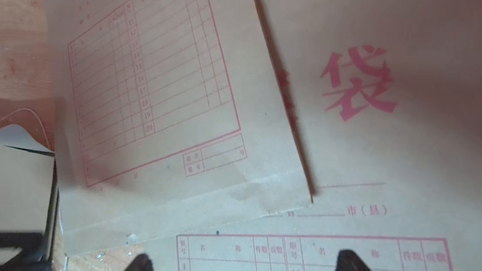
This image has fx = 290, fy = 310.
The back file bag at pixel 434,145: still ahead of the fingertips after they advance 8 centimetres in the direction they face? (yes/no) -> No
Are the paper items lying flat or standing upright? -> Lying flat
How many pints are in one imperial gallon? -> 8 pints
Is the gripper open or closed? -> The gripper is open.
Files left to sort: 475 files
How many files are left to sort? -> There are 475 files left to sort.
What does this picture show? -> Two overlapping paper file bags with red printed Chinese text and tables lie on a wooden surface, with dark gripper tips at the bottom edge.
